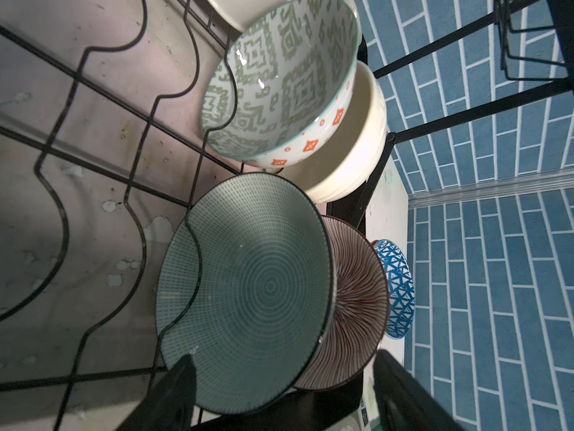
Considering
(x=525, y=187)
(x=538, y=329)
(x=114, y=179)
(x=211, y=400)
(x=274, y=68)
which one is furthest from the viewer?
(x=525, y=187)

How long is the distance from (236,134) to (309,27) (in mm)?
90

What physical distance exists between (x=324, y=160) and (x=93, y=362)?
181 millimetres

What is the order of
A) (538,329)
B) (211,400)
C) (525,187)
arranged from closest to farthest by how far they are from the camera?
(211,400)
(538,329)
(525,187)

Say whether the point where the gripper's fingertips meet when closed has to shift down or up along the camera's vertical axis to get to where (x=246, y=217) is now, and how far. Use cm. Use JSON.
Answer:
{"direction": "up", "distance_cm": 5.3}

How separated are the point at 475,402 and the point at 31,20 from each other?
80.6 centimetres

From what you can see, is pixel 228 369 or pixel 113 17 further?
pixel 113 17

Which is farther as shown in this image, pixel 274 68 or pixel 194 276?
pixel 274 68

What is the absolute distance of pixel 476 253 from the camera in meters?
0.652

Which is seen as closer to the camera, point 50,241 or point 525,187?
point 50,241

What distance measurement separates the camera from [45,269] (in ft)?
0.384

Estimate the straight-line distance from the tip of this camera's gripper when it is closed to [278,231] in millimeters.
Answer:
69

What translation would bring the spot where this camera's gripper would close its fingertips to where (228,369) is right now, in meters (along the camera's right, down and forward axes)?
(-0.028, 0.023, 0.035)

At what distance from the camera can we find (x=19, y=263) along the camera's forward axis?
0.362 ft

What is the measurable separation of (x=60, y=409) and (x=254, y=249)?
0.122 meters

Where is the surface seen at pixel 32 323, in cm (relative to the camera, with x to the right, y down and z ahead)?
(-12.1, 4.8, 11.1)

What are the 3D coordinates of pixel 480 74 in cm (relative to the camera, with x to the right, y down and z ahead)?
(37.7, -25.7, 49.2)

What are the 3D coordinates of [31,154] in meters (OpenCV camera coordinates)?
(-0.127, -0.028, 0.119)

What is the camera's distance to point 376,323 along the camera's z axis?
0.152 m

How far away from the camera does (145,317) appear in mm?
148

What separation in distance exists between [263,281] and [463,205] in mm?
793

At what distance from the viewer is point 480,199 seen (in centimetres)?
71.4

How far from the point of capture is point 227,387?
0.383 feet

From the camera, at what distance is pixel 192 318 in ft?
0.481

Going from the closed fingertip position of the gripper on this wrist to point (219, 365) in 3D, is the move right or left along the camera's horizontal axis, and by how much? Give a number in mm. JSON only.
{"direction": "left", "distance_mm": 34}

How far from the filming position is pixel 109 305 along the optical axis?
0.135 m

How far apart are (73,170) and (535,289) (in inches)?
32.00
